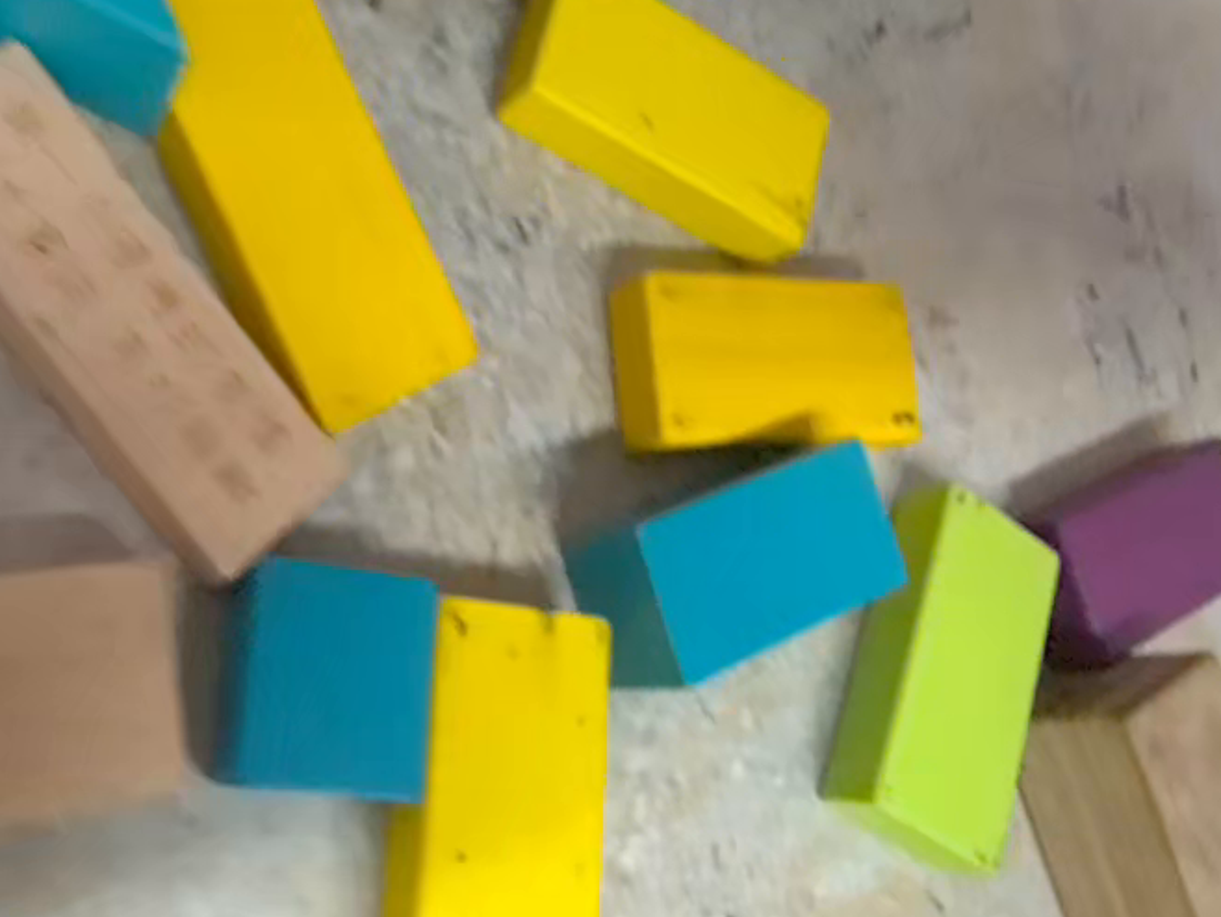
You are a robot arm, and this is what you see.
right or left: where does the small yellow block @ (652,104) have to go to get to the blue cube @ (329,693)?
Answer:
left
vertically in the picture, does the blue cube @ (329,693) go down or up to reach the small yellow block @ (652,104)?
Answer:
up
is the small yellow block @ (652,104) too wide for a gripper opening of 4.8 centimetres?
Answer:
no
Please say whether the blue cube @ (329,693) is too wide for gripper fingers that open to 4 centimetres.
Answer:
no
